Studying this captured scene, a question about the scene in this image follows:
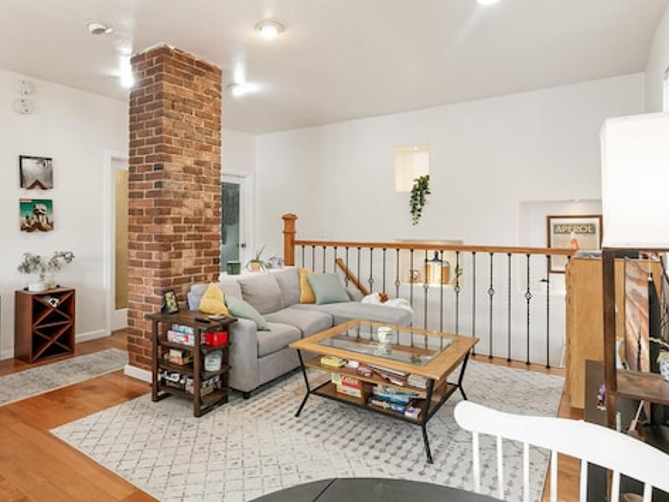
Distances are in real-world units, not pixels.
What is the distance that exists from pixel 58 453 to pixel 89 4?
270cm

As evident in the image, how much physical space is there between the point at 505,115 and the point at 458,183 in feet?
2.86

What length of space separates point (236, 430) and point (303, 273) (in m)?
2.23

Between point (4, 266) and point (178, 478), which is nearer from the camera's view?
point (178, 478)

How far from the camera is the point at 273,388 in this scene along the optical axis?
325cm

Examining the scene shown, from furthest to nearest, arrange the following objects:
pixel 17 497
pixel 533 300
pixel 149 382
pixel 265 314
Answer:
pixel 533 300 > pixel 265 314 > pixel 149 382 > pixel 17 497

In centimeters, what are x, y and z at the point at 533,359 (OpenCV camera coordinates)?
(217, 120, 495)

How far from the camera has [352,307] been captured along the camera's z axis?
421 centimetres

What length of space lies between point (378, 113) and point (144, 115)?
3.16 meters

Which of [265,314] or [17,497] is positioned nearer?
[17,497]

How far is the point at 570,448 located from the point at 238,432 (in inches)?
77.3

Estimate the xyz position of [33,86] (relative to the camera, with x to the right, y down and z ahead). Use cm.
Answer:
(-290, -158, 369)

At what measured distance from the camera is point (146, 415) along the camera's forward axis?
106 inches

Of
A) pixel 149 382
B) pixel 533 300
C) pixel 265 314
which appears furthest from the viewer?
pixel 533 300

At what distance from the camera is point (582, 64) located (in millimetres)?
3939

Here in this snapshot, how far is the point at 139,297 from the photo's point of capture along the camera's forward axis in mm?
3258

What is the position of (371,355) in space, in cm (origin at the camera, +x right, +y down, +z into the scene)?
(21, 63, 261)

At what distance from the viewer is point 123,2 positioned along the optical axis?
247cm

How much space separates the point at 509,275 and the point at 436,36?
2658 mm

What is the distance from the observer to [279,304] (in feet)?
13.6

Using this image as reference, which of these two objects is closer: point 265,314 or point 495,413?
point 495,413

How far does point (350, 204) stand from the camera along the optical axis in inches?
232

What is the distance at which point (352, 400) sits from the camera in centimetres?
265
